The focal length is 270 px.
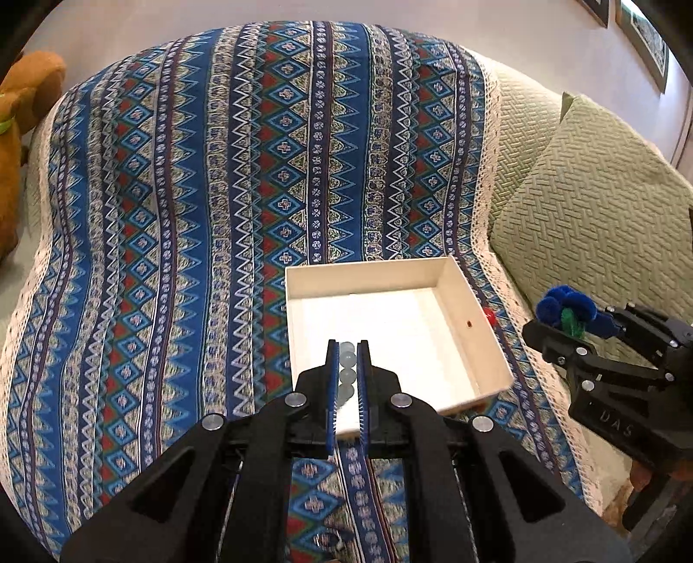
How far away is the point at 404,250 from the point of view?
0.387m

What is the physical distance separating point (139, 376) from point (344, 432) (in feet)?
0.783

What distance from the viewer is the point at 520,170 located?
37.1 centimetres

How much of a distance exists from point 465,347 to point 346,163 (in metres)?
0.272

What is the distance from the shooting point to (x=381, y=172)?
33.7cm

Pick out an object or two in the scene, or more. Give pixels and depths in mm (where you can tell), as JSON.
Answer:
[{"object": "flower", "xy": [565, 310], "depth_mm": 123}, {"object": "blue patterned cloth", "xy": [195, 217], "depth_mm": 304}, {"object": "white open box", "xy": [459, 299], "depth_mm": 294}, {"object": "pale bead bracelet", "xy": [347, 368]}]

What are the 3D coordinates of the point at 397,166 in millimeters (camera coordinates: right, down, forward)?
(70, -157, 332)

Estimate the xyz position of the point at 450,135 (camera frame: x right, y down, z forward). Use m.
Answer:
(0.151, -0.212, 0.322)

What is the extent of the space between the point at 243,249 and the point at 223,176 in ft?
0.330

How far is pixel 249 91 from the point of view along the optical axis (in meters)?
0.251

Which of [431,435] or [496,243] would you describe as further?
[496,243]

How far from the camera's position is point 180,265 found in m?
0.307

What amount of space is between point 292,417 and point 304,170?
1.011ft

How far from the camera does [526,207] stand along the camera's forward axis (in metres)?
0.324

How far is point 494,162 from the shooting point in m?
0.353

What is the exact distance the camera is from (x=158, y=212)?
0.935 feet

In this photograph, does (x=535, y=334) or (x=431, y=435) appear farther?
(x=535, y=334)

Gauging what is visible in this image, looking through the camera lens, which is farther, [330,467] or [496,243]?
[496,243]
